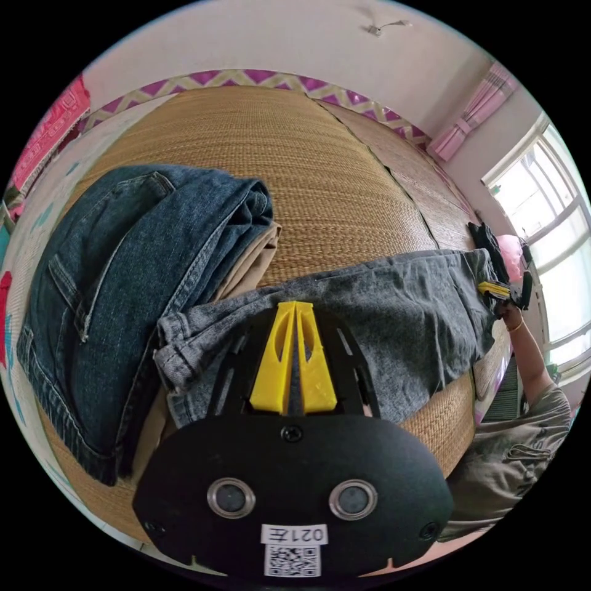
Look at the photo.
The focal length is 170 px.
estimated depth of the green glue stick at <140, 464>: Green glue stick not visible
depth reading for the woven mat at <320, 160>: 361mm
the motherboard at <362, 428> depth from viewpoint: No motherboard in view
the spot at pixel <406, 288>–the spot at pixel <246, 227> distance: 265mm
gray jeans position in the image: <394, 308>
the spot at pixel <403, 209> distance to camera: 391mm
